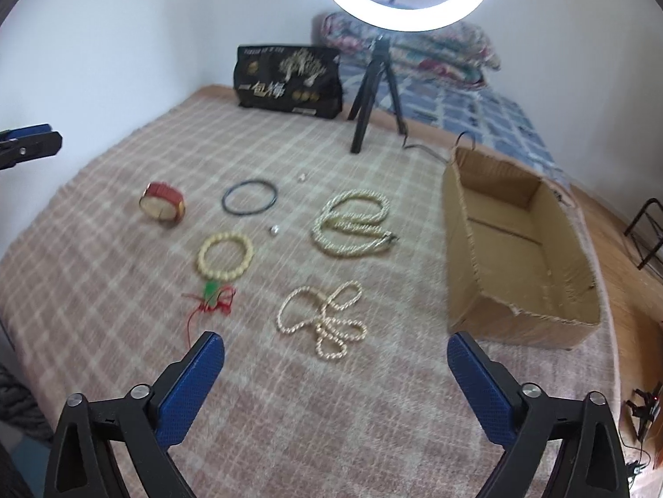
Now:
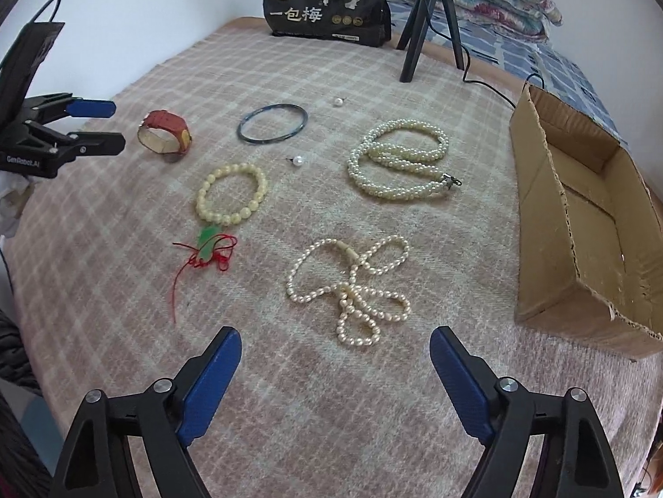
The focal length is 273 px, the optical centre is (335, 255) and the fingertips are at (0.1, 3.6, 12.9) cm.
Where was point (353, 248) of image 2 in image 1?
[321, 292]
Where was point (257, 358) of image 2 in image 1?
[260, 374]
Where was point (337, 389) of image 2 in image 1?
[321, 390]
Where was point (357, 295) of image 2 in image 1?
[327, 324]
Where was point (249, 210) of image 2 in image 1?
[241, 269]
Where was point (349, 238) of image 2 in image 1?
[318, 285]
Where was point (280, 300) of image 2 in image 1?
[272, 332]
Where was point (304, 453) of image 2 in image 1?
[303, 441]
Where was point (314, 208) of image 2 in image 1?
[290, 266]
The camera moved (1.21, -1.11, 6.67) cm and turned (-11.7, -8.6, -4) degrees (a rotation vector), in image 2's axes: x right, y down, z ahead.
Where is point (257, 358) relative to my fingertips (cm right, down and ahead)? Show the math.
Same point in image 1: (260, 374)
Lens distortion: too large to triangulate
Estimated depth ≈ 14.0 cm
Right of the camera ≈ -4.4 cm
Down from the camera ≈ 5.8 cm
Offset = (right, down, depth) - fingertips = (-4.4, 5.8, 14.0) - (0.1, 3.6, 12.9) = (-4.5, 2.2, 1.1) cm
Would closing now pinch that exact spot? no
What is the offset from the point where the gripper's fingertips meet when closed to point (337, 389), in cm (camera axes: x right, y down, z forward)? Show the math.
Same point in image 1: (321, 390)
Lens distortion: small
Corrected for the turn = (321, 390) rotated by (11.7, 8.6, 4) degrees = (355, 326)
Parallax in y = 326 - 389 = -63 px
Pixels from centre = 326 - 255 = 71 px
Depth = (focal length * move down - pixels from centre * move ahead) / parallax = (273 * (-1.11) - 71 * 6.67) / (-63) = (-303.03 - 473.57) / (-63) = -776.6 / (-63) = 12.3 cm
Right of the camera ≈ 0.1 cm
Down from the camera ≈ 6.6 cm
Offset = (right, down, depth) - fingertips = (0.1, 6.6, 12.3) - (0.1, 3.6, 12.9) = (0.0, 3.0, -0.6) cm
Would closing now pinch that exact spot? no
